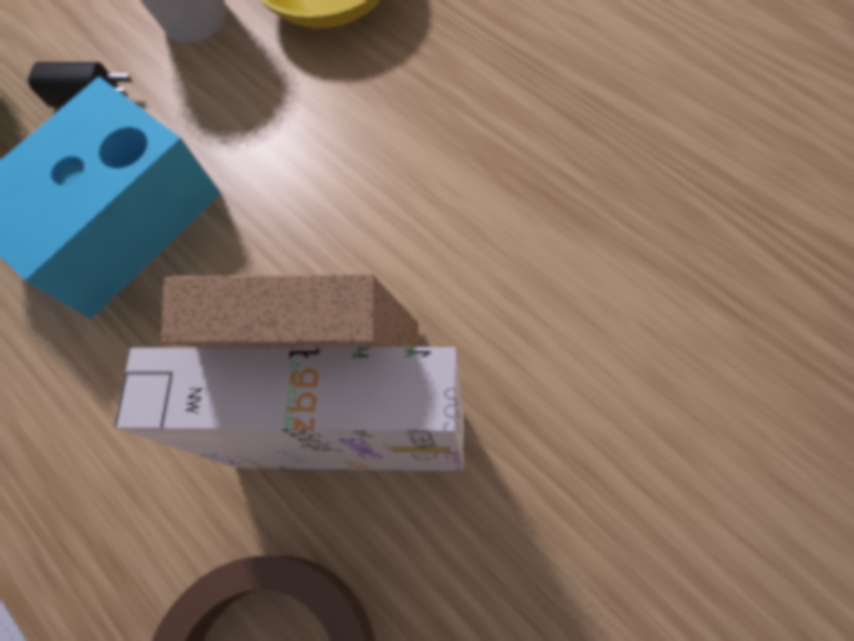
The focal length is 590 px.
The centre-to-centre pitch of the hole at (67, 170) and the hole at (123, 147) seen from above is 3.3cm.
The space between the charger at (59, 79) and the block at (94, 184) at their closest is 2.9cm.
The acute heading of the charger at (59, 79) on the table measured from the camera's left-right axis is 4°.
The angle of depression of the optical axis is 68°.
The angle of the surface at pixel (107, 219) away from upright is 1°.
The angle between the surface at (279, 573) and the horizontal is 0°.
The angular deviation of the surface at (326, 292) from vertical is 75°.
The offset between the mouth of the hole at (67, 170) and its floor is 0.7cm.
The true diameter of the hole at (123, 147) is 2.9cm.
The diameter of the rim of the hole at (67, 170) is 2.0cm.
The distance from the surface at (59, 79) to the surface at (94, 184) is 12.9cm.
